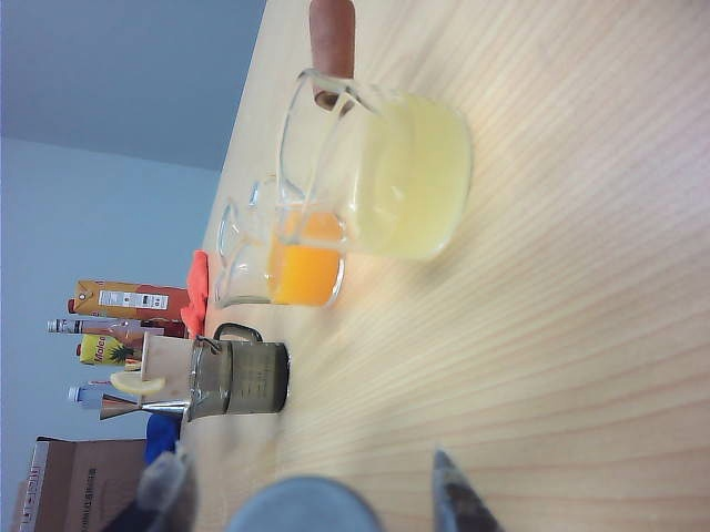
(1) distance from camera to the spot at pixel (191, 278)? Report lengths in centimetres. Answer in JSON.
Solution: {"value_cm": 95.3}
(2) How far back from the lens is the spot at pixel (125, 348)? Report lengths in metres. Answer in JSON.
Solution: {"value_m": 1.264}
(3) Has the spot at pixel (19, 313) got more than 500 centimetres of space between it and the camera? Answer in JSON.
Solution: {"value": false}
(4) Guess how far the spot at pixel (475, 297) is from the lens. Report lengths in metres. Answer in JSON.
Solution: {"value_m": 0.161}
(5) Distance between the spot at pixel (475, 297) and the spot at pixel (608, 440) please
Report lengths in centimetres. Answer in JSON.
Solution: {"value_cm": 6.0}
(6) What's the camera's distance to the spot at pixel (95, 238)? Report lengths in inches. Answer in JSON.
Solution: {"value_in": 94.0}
